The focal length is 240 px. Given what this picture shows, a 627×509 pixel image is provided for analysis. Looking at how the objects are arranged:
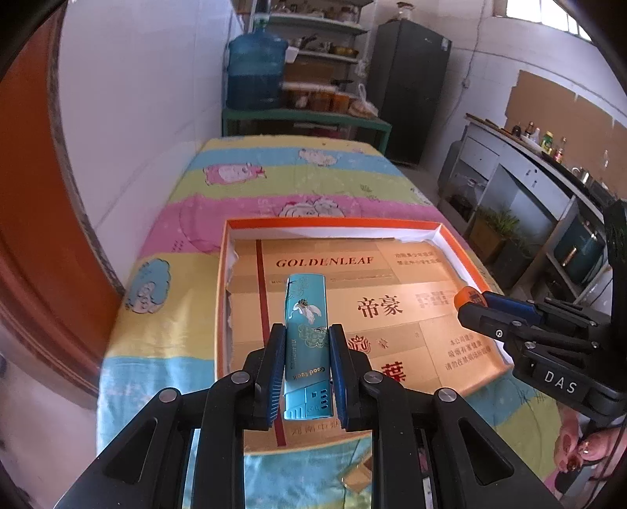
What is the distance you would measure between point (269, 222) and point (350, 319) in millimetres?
139

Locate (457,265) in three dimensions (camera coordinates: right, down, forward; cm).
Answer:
(20.3, -0.4, 28.8)

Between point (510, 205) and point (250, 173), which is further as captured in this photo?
point (510, 205)

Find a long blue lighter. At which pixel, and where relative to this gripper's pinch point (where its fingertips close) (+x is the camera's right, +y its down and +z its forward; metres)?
[306,329], offset (-0.001, -0.005, -0.015)

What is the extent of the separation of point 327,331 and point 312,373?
0.022 meters

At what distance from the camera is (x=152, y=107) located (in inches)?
9.12

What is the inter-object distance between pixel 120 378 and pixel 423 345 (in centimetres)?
27.9

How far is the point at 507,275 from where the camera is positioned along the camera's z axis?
983 mm

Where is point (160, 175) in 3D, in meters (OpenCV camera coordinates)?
(-0.234, -0.147, 0.309)

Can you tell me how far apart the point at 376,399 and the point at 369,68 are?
2.388 meters

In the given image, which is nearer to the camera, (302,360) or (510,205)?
(302,360)

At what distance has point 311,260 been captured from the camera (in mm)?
268

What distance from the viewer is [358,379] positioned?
7.5 cm

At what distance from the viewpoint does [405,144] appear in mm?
1955

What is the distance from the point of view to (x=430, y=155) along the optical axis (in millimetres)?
2032

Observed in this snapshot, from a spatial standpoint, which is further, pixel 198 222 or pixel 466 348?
pixel 198 222

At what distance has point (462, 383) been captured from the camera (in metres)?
0.181

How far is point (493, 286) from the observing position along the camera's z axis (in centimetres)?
28.7
